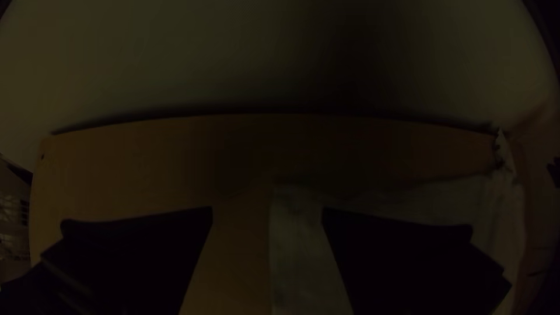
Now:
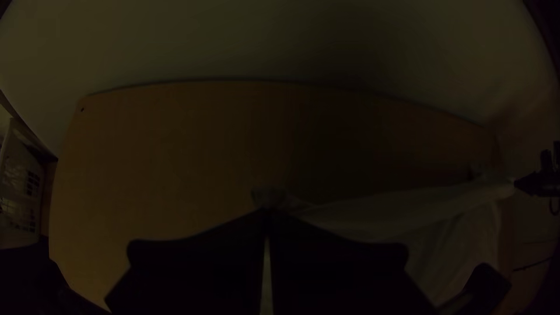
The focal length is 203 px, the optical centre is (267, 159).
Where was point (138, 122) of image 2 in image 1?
[95, 186]
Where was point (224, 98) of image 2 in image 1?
[211, 145]
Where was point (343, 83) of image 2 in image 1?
[389, 102]
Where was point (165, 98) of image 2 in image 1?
[125, 146]
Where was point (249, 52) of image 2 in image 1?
[250, 60]
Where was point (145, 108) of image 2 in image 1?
[101, 163]
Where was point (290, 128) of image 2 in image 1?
[323, 199]
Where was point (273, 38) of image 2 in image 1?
[292, 36]
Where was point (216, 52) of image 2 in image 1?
[191, 65]
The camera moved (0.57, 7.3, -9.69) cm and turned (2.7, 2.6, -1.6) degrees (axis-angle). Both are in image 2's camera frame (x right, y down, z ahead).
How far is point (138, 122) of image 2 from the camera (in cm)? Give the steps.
Same point in image 1: (95, 186)
Lens distortion: too large to triangulate
Depth ≈ 21.8 cm
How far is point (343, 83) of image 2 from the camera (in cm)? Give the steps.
Same point in image 1: (389, 102)
Lens distortion: too large to triangulate
Depth ≈ 29.3 cm
